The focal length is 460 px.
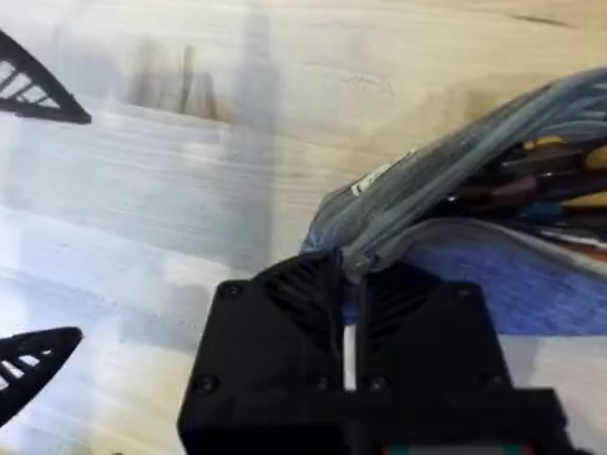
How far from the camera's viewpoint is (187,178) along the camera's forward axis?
0.318 m

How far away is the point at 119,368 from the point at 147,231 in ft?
0.327

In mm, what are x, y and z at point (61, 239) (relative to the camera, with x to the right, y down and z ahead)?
(-173, 9, 350)

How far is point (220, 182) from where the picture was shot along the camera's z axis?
311 mm

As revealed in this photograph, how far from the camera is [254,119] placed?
0.302 meters

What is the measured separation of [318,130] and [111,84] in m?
0.153

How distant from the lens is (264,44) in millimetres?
298

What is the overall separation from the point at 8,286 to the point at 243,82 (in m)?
0.235

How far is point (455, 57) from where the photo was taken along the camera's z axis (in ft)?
0.862

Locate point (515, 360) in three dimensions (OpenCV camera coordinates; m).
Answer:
(0.123, 0.078, 0.260)

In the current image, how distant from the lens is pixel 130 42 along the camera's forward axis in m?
0.327

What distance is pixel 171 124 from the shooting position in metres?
0.320

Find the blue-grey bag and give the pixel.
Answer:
[541,254]

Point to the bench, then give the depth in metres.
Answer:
(125, 190), 0.333 metres

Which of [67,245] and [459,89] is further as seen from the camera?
[67,245]

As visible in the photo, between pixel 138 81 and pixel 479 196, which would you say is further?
pixel 138 81

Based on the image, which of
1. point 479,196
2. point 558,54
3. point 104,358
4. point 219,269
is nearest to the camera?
point 479,196

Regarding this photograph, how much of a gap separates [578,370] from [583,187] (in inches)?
4.54

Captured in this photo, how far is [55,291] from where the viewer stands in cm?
35.4
